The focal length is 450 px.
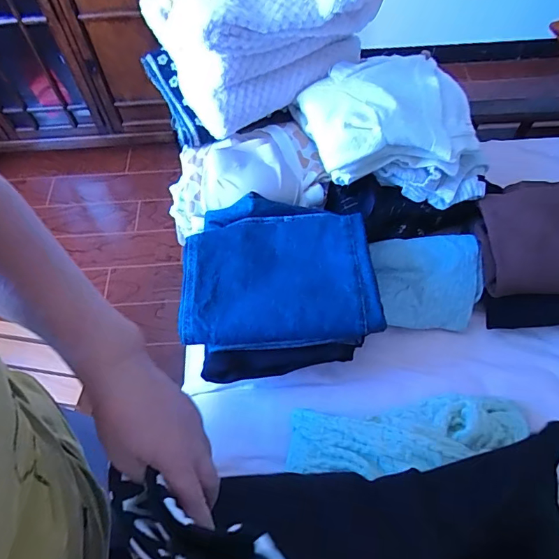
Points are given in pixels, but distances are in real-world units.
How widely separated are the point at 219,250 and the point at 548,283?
0.50 m

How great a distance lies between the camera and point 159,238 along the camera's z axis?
63.23 inches

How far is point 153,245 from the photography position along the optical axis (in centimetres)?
160.2

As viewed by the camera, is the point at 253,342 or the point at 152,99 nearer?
the point at 253,342

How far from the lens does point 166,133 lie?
168.9cm

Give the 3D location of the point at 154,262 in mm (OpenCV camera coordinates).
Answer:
(-436, -60, 1548)

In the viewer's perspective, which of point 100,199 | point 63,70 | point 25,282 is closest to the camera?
point 25,282

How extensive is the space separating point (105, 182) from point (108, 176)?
0.03m

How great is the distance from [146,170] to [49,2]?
1.997ft

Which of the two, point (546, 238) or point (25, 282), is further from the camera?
point (546, 238)

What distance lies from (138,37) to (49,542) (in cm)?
151.1

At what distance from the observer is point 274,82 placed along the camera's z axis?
70.9cm

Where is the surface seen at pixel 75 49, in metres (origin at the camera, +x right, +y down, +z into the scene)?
(-0.682, -0.766, 1.486)

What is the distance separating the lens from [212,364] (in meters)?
0.63

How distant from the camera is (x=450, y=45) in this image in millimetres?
1933

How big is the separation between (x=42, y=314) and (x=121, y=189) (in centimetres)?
159.7

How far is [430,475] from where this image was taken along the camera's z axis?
19.51 inches

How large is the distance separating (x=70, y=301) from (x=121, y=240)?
1.36m

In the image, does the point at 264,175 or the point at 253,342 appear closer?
the point at 253,342

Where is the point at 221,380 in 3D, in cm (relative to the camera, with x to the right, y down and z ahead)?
(-8.2, 14.4, 63.6)

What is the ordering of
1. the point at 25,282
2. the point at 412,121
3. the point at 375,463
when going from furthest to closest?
the point at 412,121 > the point at 375,463 > the point at 25,282

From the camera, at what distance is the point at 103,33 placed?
1423mm

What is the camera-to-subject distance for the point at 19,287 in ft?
1.06
